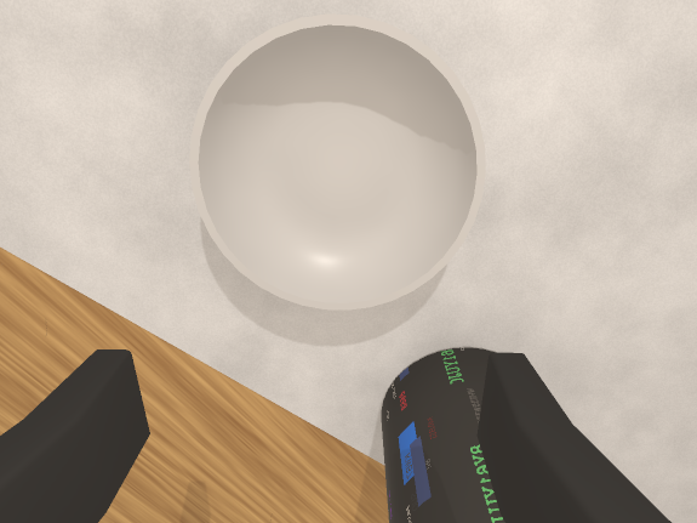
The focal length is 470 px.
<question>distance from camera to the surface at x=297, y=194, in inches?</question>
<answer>approximately 7.3 in</answer>
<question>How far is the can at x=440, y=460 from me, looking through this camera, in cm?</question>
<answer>approximately 15.6 cm</answer>
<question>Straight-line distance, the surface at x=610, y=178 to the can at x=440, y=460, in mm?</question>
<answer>approximately 126 mm</answer>
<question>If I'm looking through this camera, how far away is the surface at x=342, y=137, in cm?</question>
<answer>approximately 17.6 cm</answer>
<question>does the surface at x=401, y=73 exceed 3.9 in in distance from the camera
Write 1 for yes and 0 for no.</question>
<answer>1</answer>
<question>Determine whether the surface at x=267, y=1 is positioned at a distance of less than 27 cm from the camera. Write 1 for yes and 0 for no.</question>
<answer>1</answer>
